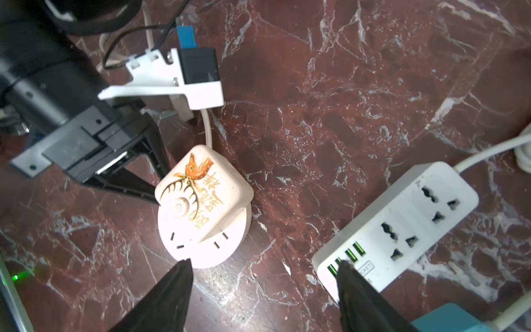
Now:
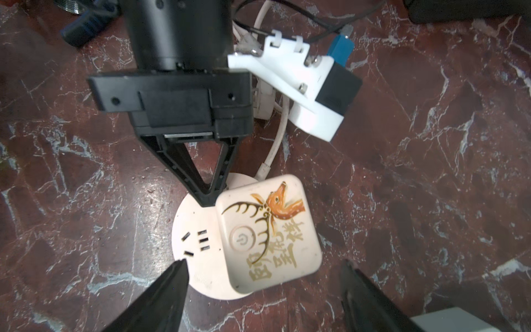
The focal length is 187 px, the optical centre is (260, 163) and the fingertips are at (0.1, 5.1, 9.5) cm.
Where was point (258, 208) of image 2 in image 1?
[182, 181]
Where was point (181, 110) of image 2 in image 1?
[77, 149]
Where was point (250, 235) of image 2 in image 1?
[183, 201]
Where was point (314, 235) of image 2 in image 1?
[227, 175]
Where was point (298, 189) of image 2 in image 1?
[203, 152]
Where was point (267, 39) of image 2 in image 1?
[127, 65]
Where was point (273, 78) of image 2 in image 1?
[141, 90]
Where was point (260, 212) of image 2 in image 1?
[184, 183]
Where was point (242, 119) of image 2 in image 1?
[121, 130]
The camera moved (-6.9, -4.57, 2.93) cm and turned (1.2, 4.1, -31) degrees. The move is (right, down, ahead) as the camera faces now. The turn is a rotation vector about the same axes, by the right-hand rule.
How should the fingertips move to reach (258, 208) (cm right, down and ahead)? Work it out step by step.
Match in image 1: (182, 181)
Lens distortion: small
Corrected for the turn = (182, 181) rotated by (-1.2, -4.1, 31) degrees = (167, 138)
Disparity in x = 167 − 258 = -91 px
Pixels from centre = 167 − 260 = -93 px
Depth = (focal length × move right − pixels from centre × move ahead) / disparity = (187 × (-6.9) − (-93) × 2.93) / (-91) = (-1290.3 − (-272.49)) / (-91) = -1017.81 / (-91) = 11.2 cm
Right of the camera ≈ -0.1 cm
Down from the camera ≈ 2.5 cm
Offset = (right, down, depth) − fingertips = (-0.1, 2.5, 11.2) − (0.1, 5.1, 9.5) = (-0.2, -2.6, 1.7) cm
Between the fingers? no
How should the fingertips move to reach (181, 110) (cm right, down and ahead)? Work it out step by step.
Match in image 1: (77, 149)
Lens distortion: small
Corrected for the turn = (77, 149) rotated by (-1.2, -4.1, 31) degrees = (86, 50)
Disparity in x = 86 − 181 = -95 px
Pixels from centre = 86 − 260 = -174 px
Depth = (focal length × move right − pixels from centre × move ahead) / disparity = (187 × (-6.9) − (-174) × 2.93) / (-95) = (-1290.3 − (-509.82)) / (-95) = -780.48 / (-95) = 8.2 cm
Right of the camera = (x − centre x) × depth / focal length = (181 − 260) × 8.2 / 187 = -3.5 cm
Down from the camera = (y − centre y) × depth / focal length = (110 − 163) × 8.2 / 187 = -2.3 cm
Offset = (right, down, depth) − fingertips = (-3.5, -2.3, 8.2) − (0.1, 5.1, 9.5) = (-3.6, -7.4, -1.3) cm
Between the fingers? no
